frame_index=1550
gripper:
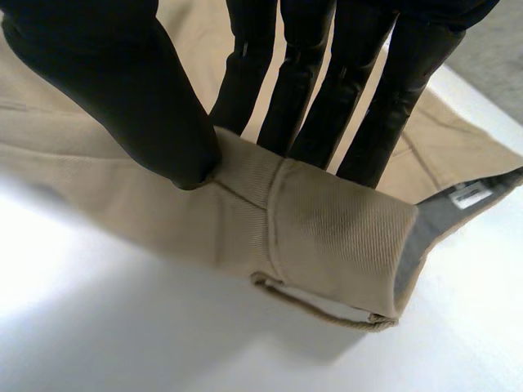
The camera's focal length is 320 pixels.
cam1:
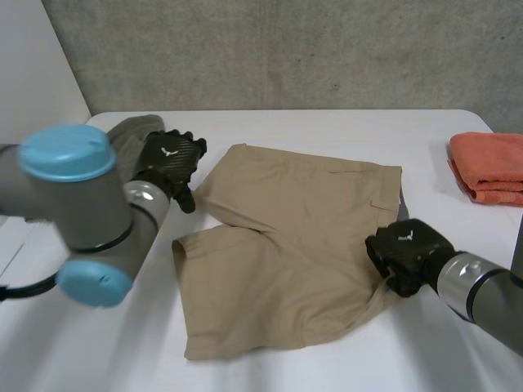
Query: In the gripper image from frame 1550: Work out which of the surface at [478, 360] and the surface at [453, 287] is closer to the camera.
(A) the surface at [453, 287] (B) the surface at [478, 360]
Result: B
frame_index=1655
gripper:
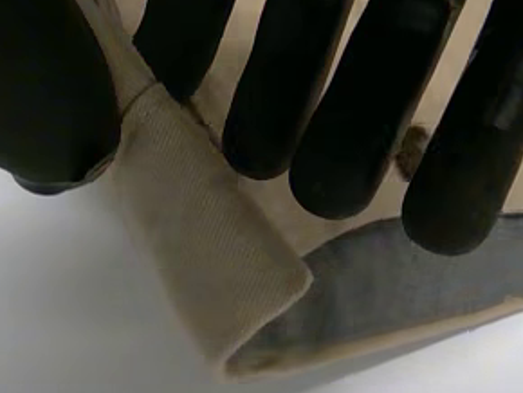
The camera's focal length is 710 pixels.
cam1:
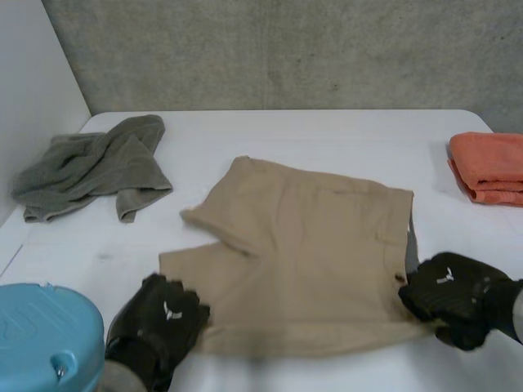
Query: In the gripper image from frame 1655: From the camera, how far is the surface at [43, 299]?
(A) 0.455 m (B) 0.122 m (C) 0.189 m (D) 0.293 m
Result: C
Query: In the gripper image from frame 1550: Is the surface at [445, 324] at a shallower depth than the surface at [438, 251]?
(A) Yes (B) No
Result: A
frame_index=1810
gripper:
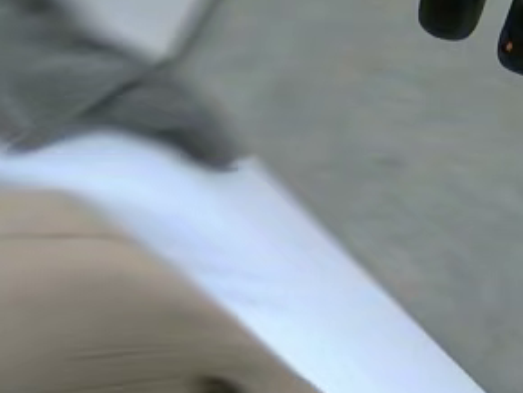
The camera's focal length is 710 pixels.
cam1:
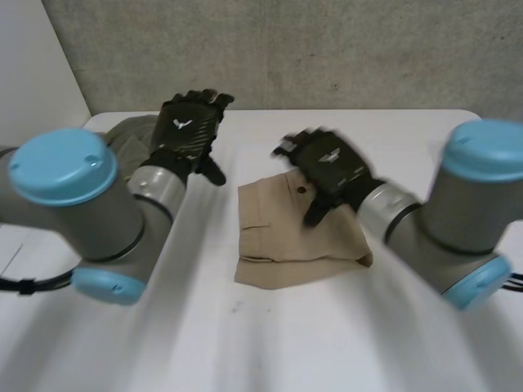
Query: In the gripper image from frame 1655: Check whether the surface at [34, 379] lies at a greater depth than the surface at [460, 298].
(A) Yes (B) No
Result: B
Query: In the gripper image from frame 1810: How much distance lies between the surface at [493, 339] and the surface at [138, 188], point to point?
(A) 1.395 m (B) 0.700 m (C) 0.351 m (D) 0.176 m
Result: C
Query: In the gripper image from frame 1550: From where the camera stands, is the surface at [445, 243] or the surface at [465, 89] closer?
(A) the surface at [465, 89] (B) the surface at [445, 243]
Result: B
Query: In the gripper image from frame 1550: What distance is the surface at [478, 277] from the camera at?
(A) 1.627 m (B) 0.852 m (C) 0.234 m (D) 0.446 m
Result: C
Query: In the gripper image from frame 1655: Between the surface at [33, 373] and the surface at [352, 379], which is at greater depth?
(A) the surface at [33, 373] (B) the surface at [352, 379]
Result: B
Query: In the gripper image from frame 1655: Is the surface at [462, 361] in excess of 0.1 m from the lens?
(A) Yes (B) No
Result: A
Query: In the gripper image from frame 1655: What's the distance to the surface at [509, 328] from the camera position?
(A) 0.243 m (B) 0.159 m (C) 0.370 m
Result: A
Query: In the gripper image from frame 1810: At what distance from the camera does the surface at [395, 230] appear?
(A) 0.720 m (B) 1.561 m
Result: A
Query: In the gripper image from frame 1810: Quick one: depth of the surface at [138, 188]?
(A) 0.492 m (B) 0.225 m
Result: A
